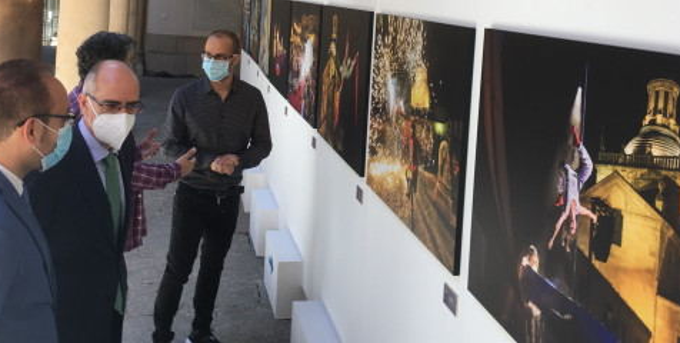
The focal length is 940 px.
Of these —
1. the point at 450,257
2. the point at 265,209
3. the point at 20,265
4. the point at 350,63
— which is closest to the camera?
the point at 20,265

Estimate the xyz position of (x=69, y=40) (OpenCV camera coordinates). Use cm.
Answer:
(-299, -144, 1044)

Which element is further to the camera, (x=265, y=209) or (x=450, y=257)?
(x=265, y=209)

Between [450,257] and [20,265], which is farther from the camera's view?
[450,257]

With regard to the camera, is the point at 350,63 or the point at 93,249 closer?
the point at 93,249

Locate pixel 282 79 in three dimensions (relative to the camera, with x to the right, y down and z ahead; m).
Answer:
(-0.55, -0.88, 8.99)

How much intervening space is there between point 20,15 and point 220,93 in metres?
1.82

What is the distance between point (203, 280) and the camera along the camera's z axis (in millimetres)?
6125

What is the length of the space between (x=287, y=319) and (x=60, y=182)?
151 inches

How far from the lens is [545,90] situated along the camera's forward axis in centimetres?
263

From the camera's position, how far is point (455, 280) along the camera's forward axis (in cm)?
352

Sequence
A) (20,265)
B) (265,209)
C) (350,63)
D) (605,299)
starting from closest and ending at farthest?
(605,299) < (20,265) < (350,63) < (265,209)

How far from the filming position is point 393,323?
4.46 m

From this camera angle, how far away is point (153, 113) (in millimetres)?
19436

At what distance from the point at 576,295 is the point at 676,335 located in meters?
0.47

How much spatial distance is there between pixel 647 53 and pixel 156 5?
2744 centimetres

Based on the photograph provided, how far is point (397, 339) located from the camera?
4371 millimetres

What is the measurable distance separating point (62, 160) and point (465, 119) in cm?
159

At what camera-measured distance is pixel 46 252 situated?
9.82 feet

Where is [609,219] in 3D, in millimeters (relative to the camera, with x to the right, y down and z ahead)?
(643, 114, 2236)

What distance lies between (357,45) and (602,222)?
325cm

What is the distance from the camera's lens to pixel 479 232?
3203 mm

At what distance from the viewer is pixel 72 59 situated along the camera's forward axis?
1031 cm
